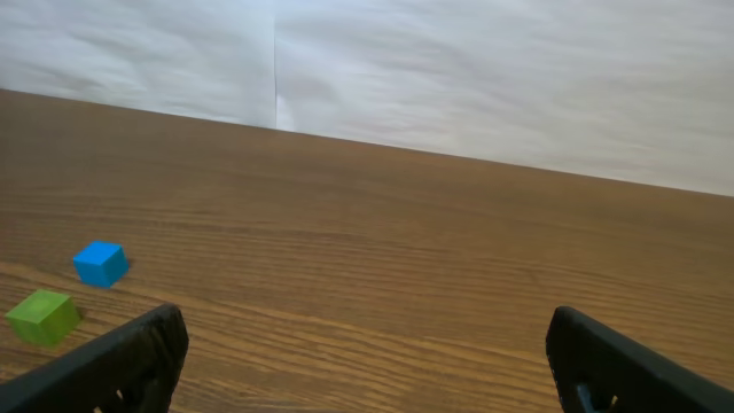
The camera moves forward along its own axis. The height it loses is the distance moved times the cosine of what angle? 58 deg
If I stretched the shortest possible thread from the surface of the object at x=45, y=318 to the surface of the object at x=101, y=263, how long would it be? 36 mm
